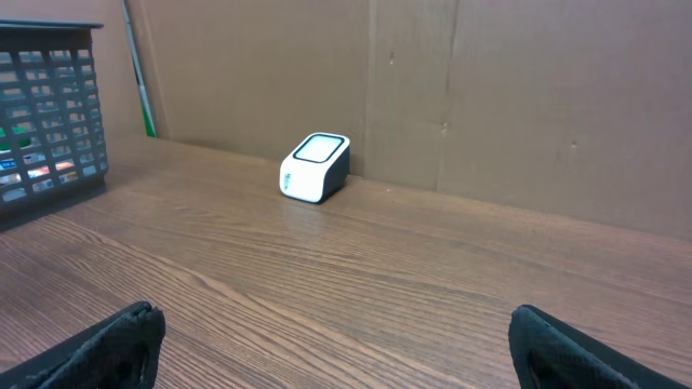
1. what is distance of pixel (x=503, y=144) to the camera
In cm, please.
56.6 centimetres
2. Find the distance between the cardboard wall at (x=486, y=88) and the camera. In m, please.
0.550 metres
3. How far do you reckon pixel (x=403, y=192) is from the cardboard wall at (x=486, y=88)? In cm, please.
22.1 centimetres
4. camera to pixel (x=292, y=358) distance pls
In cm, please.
31.0 centimetres
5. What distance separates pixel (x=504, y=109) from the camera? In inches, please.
21.6 inches
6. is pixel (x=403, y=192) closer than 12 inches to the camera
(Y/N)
N
